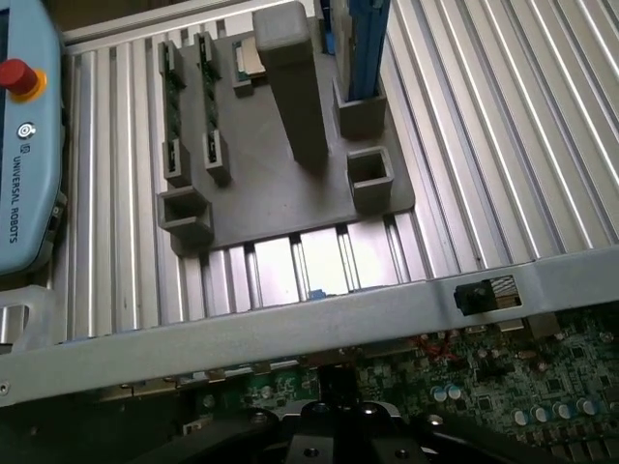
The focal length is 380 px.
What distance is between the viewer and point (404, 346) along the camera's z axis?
0.157 metres

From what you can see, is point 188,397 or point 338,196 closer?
point 188,397

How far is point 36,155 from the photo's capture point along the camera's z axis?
321mm

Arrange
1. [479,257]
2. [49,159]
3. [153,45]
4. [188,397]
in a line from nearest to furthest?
[188,397] < [479,257] < [49,159] < [153,45]

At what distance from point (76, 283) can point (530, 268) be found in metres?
0.338

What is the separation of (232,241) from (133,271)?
89mm

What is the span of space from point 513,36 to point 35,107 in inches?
17.40

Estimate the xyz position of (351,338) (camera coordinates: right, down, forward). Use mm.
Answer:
(14, 33, 122)

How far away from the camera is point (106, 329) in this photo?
308 millimetres

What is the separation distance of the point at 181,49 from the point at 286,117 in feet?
0.631

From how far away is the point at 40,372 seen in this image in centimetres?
13.0

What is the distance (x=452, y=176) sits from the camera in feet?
1.039

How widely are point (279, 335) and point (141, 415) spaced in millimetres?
143

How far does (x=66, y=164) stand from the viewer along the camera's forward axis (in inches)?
14.24

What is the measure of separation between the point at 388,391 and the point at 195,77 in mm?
326

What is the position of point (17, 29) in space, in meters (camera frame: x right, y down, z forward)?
(-0.279, -0.199, 0.362)

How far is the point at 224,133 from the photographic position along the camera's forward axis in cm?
34.4

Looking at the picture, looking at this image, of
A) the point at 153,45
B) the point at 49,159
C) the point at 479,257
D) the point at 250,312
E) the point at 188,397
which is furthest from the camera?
the point at 153,45

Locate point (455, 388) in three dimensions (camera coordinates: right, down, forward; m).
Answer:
(0.093, 0.097, 0.242)

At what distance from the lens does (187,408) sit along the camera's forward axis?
264 millimetres

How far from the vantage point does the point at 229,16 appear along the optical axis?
40.0 cm

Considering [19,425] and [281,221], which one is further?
[281,221]

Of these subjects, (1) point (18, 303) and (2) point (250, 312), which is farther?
(1) point (18, 303)
